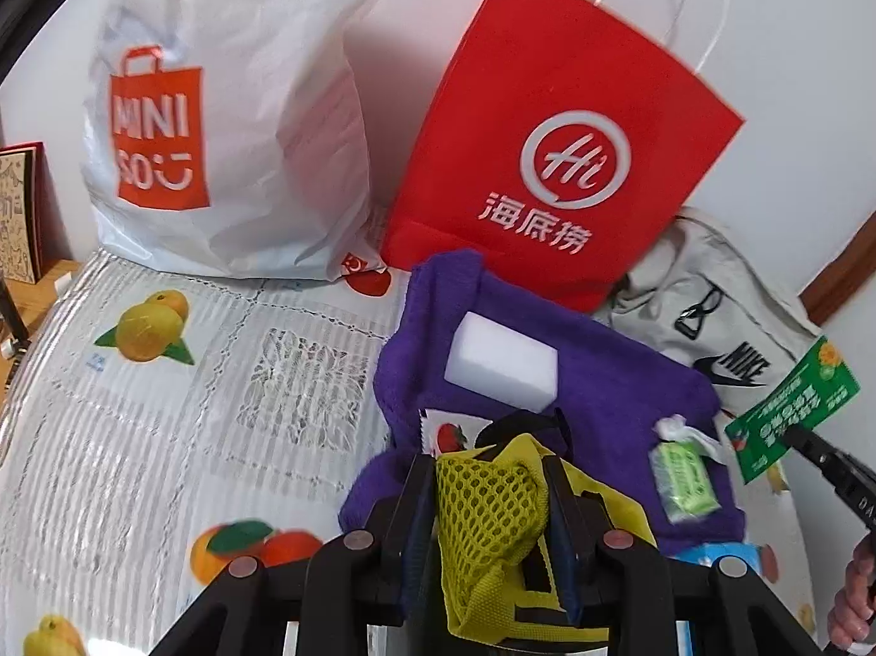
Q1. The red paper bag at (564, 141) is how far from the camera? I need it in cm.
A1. Roughly 24 cm.

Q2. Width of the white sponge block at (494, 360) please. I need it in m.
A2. About 0.05 m, judging by the image.

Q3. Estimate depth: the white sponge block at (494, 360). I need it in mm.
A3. The depth is 275 mm.

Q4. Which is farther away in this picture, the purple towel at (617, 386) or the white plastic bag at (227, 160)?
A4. Farther: the purple towel

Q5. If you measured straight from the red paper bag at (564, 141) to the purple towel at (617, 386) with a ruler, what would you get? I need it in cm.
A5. About 23 cm.

